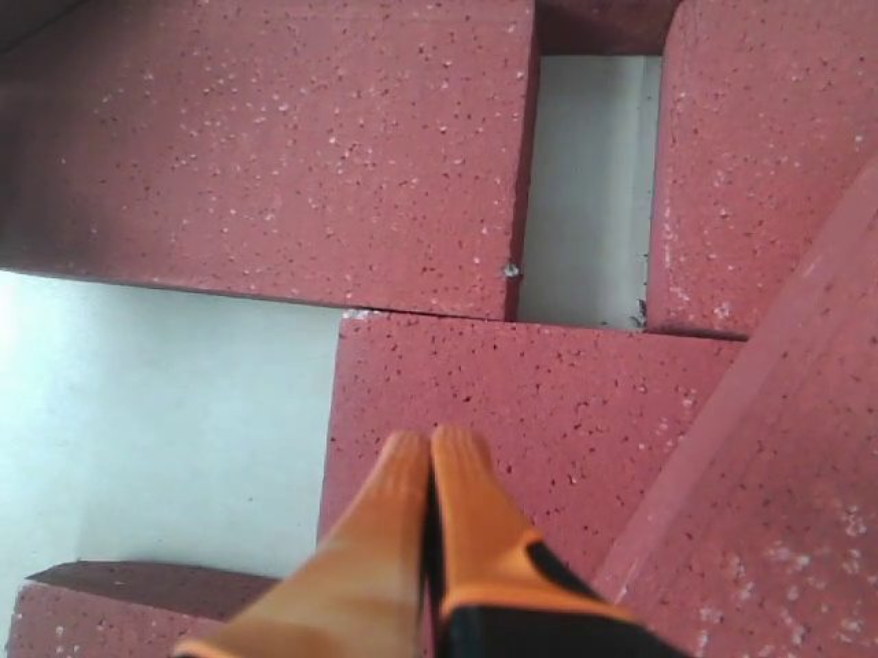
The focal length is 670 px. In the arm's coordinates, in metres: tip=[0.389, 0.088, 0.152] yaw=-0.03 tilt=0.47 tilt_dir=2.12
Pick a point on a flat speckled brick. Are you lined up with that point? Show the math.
Flat speckled brick: pixel (548, 399)
Where the gripper would land: (520, 403)
Error right in the image: about 0.010 m
Error up in the image: about 0.002 m
Image right, in the arm's axes = (cos(yaw), sin(yaw)) = (cos(-0.03), sin(-0.03)) = (1.000, -0.030)
Image up, in the arm's axes = (-sin(yaw), cos(yaw)) = (0.030, 1.000)
Move = error right * image right + error up * image up = 0.010 * (1.000, -0.030) + 0.002 * (0.030, 1.000) = (0.010, 0.002) m
Goal = tip + move = (0.389, 0.088) + (0.010, 0.002) = (0.399, 0.090) m
Length of the move = sqrt(0.010^2 + 0.002^2) = 0.010 m
Lined up (within 0.02 m)? 0.010 < 0.02, so yes
